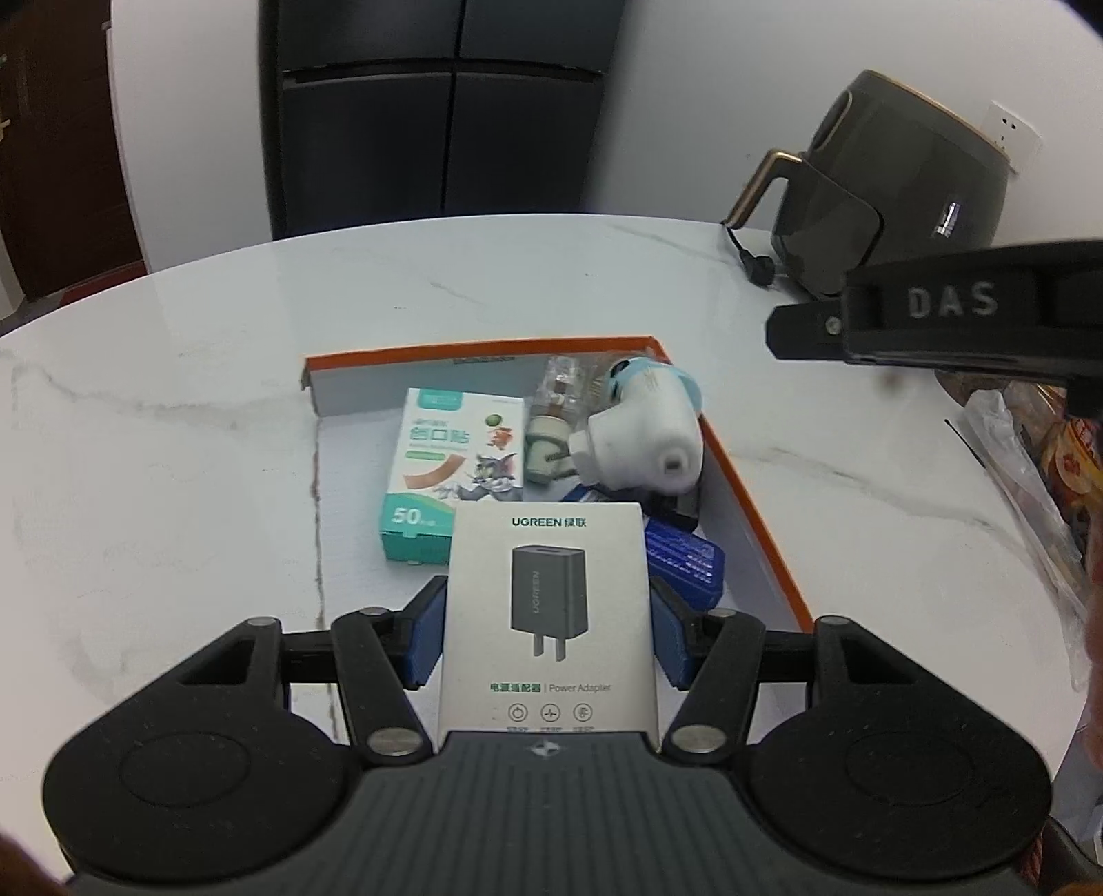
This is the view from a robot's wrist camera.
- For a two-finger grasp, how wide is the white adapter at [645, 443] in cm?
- 5.7 cm
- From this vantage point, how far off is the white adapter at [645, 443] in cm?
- 24.6 cm
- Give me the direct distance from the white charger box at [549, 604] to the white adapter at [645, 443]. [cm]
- 12.9 cm
